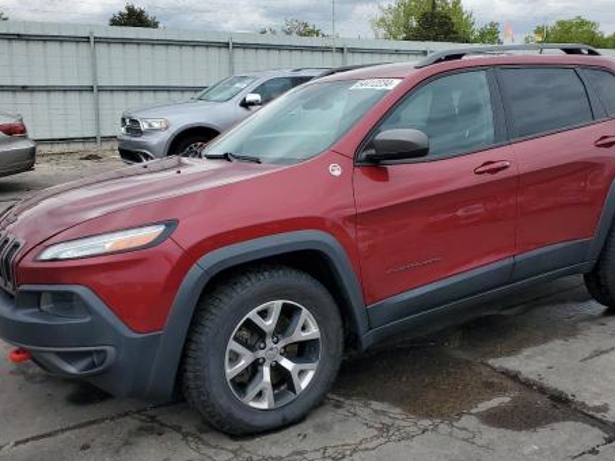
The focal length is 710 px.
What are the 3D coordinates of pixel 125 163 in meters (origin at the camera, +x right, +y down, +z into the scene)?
(-3.00, -1.11, 11.95)

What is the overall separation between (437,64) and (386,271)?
1248mm

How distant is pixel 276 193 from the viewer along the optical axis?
3246 millimetres

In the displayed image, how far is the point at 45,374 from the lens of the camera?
13.5ft

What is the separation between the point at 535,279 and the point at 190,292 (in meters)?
2.21

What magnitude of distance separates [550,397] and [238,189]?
1897mm

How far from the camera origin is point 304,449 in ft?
10.4

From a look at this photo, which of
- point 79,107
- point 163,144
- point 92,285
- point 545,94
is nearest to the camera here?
point 92,285

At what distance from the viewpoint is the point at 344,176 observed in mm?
3416

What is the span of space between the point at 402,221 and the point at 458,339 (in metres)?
1.30

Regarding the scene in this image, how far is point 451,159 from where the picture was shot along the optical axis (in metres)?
3.76

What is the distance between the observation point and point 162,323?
297 centimetres

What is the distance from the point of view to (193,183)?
3.34 metres

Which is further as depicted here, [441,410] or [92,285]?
[441,410]

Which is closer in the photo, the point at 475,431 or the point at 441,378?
the point at 475,431

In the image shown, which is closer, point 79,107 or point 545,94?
point 545,94

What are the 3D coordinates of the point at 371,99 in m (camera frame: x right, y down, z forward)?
(0.34, -0.69, 3.75)

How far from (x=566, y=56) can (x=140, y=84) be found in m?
13.7

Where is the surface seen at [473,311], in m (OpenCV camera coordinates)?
(1.17, 0.57, 4.98)

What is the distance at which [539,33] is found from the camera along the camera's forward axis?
61550 mm

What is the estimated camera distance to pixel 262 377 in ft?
10.6

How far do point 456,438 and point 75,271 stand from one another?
5.93 feet

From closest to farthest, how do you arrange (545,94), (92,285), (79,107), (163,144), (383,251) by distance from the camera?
1. (92,285)
2. (383,251)
3. (545,94)
4. (163,144)
5. (79,107)
